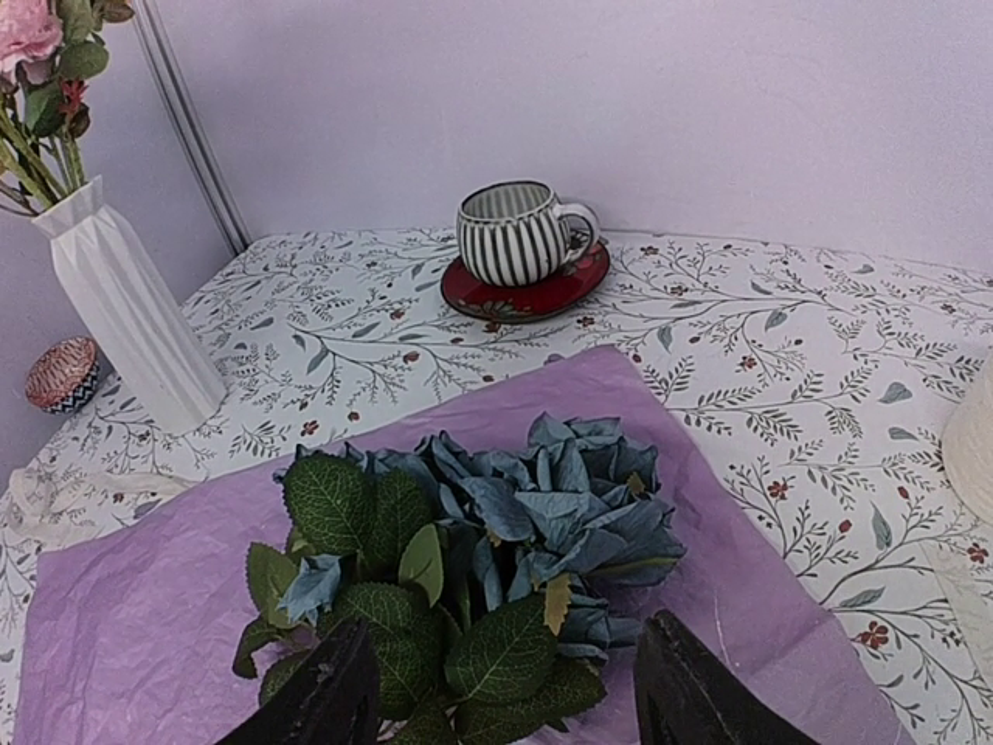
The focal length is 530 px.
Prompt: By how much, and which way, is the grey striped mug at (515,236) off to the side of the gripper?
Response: 1.4 centimeters to the right.

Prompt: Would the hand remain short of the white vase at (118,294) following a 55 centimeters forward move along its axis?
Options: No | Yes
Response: No

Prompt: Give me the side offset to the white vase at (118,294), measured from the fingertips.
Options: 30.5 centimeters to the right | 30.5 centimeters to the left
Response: 30.5 centimeters to the left

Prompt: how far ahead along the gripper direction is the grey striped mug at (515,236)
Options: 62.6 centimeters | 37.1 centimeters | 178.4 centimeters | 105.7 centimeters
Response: 37.1 centimeters

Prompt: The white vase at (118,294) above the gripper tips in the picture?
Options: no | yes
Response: yes

